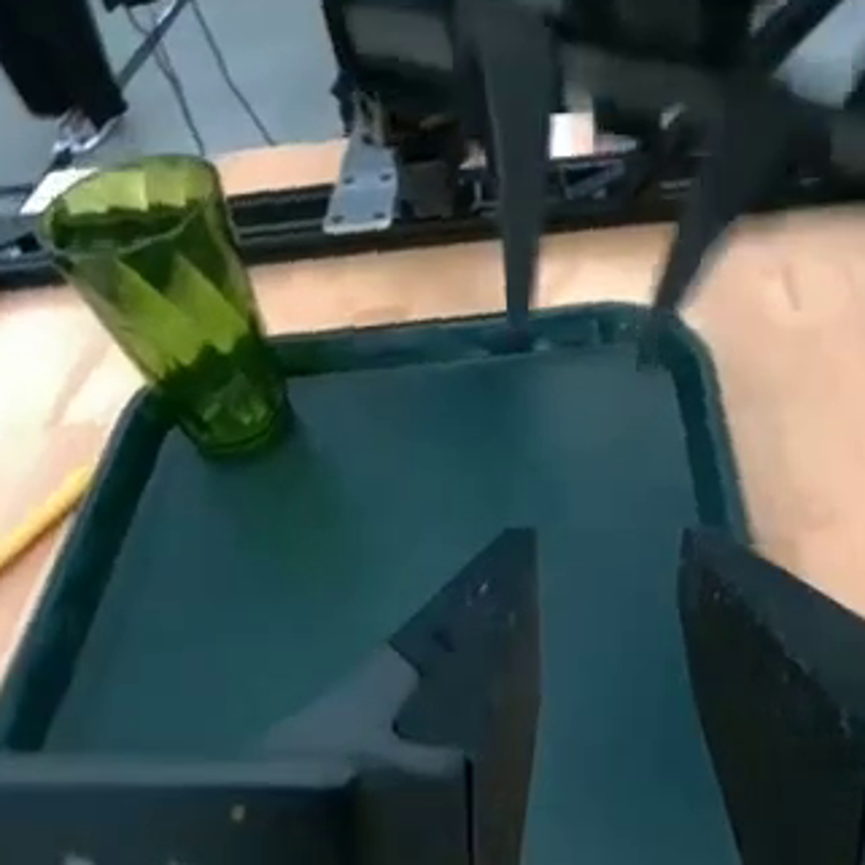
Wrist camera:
Prompt: If the right half of the photo were blacked out, could you still see the translucent green cup?
Response: yes

Prompt: Should an alarm that triggers when the translucent green cup is right of the gripper in the camera view stay silent?
Response: yes

